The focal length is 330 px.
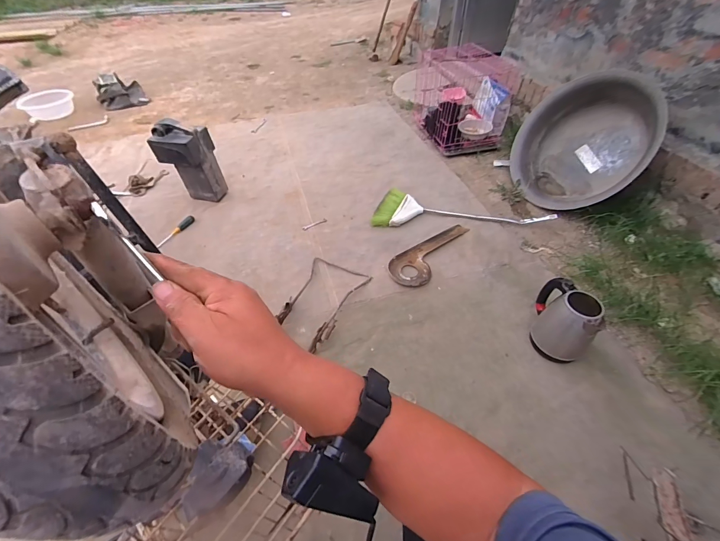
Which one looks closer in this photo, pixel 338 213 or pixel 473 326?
pixel 473 326

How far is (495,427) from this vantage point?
88.3 centimetres

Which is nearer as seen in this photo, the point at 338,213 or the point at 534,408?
the point at 534,408

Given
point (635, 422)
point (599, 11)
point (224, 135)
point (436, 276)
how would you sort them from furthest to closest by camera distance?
point (224, 135)
point (599, 11)
point (436, 276)
point (635, 422)

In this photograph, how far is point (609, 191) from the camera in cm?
148.4

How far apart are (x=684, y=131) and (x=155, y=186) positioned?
7.920 feet

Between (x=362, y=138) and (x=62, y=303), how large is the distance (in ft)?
6.48

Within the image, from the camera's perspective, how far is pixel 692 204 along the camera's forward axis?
1.20 metres

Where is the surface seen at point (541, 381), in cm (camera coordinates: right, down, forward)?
(51.9, 31.7, 94.0)

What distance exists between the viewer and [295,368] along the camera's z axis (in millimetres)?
246

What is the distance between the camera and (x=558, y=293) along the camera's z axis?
97.0 centimetres

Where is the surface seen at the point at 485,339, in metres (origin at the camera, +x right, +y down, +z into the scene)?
(0.411, 0.225, 1.076)

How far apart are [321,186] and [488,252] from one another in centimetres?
88.7

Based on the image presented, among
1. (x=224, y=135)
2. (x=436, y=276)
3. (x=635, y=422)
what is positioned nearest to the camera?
(x=635, y=422)

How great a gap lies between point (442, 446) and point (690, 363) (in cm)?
106.9

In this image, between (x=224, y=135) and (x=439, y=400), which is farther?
(x=224, y=135)

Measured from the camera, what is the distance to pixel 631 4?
1.41 metres

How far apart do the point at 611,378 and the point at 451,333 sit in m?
0.45

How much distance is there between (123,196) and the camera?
1.69 meters

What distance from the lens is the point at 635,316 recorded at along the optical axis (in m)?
1.00

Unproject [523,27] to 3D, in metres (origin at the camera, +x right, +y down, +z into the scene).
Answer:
(0.958, -1.422, 1.927)

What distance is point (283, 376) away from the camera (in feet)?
0.79

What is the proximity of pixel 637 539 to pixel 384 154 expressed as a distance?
177.8 cm
